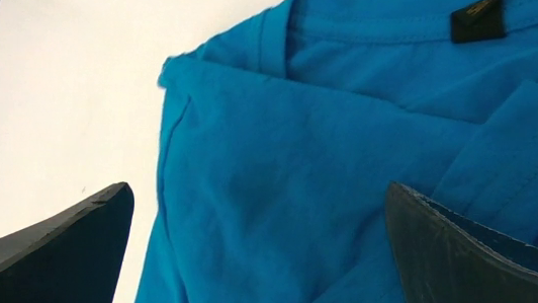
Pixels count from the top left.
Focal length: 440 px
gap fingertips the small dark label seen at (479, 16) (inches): 3.9
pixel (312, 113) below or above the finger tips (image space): above
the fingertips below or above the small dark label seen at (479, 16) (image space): below
